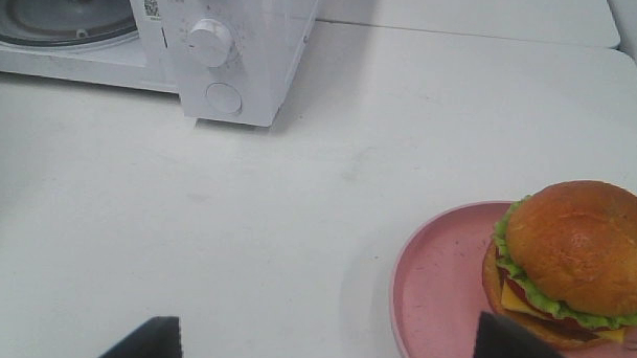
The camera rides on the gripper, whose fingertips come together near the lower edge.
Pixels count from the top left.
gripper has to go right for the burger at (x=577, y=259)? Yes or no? Yes.
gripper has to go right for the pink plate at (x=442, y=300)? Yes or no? Yes.
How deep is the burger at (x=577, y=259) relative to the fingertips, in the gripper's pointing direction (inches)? 7.5 inches from the fingertips.
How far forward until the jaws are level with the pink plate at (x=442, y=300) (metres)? 0.257 metres from the fingertips.
